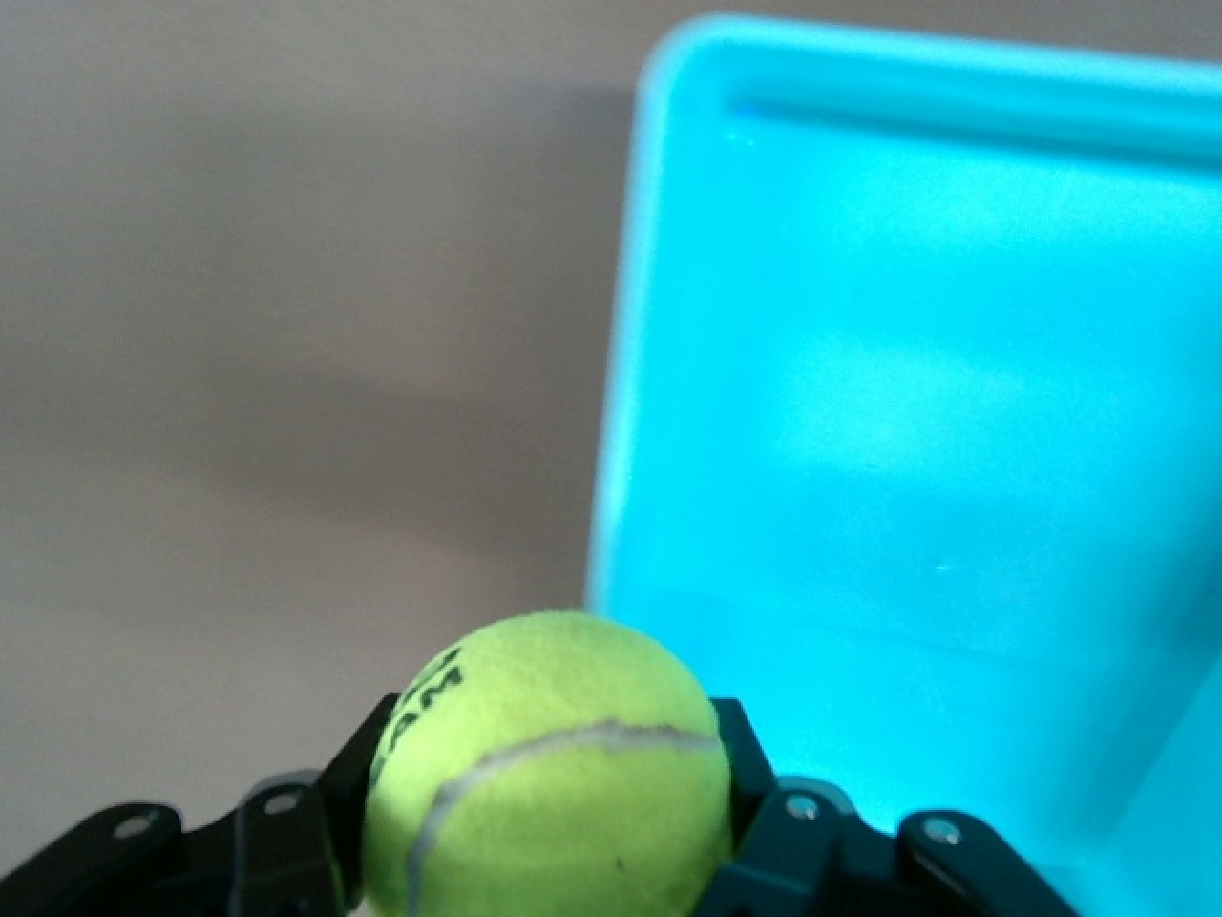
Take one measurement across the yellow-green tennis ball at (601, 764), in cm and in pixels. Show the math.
Physical size ≈ 6.0 cm
Opposite edges: (373, 764), (728, 764)
Size in pixels = 728 - 373 = 355 px
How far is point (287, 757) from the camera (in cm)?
38.7
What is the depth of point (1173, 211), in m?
0.225
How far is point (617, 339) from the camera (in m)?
0.265
